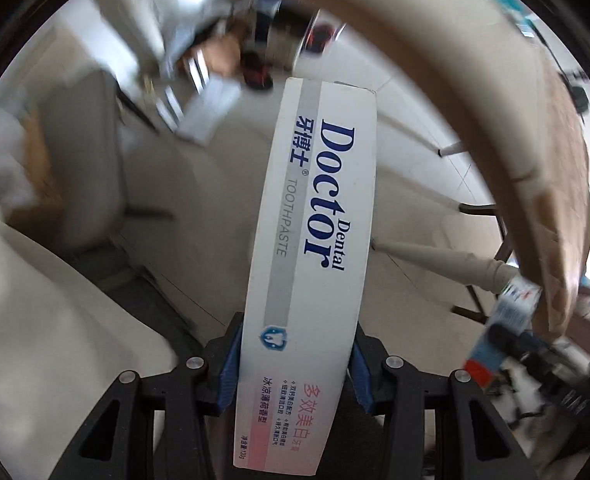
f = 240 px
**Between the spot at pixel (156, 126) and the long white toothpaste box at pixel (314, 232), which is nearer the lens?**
the long white toothpaste box at pixel (314, 232)

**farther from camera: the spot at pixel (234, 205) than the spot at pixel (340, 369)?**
yes

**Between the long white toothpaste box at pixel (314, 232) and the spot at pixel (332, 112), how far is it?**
roughly 5.6 centimetres

